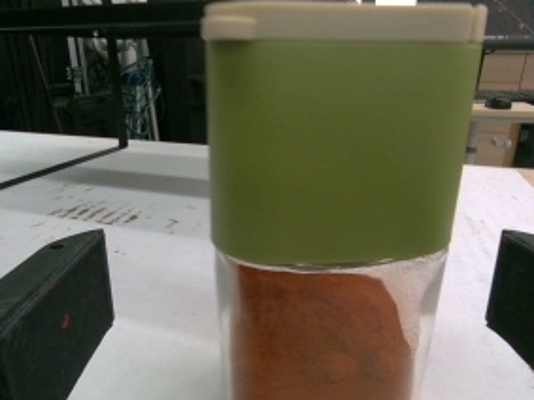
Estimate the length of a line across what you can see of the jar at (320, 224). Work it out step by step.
Actual size ≈ 5.6 cm
Opposite edges: (212, 224), (451, 224)
Size in the image = 451 - 212 = 239 px
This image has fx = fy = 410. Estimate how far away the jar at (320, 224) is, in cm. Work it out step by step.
Depth = focal length · actual size / size in the image = 410 · 5.6 / 239 = 9.6 cm
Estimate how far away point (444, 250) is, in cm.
9.8
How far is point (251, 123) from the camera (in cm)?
8.1
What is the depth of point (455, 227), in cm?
29.9
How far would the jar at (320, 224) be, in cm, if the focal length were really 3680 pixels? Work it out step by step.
Depth = focal length · actual size / size in the image = 3680 · 5.6 / 239 = 86.2 cm
